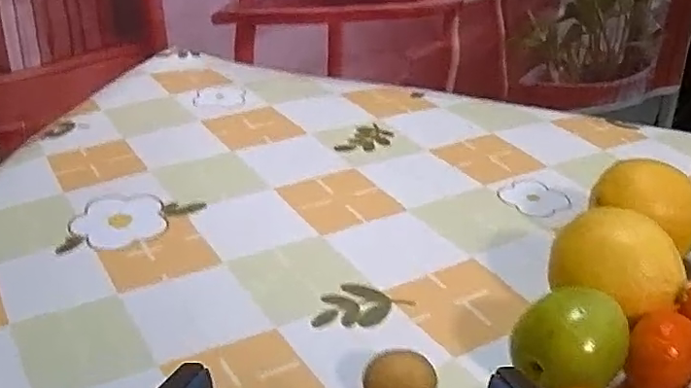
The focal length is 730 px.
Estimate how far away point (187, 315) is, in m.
0.327
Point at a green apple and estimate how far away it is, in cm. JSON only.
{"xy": [573, 335], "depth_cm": 26.5}
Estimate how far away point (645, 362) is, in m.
0.270
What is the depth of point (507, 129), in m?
0.507
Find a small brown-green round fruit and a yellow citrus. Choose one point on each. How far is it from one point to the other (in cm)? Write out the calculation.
Small brown-green round fruit: at (400, 378), depth ≈ 27.2 cm
Yellow citrus: at (643, 186), depth ≈ 33.9 cm
Gap in the image plane ≈ 14.7 cm
Depth gap = 33.9 - 27.2 = 6.7 cm
Total distance = sqrt(gap in the image plane^2 + depth gap^2) = sqrt(14.7^2 + 6.7^2) = 16.2 cm
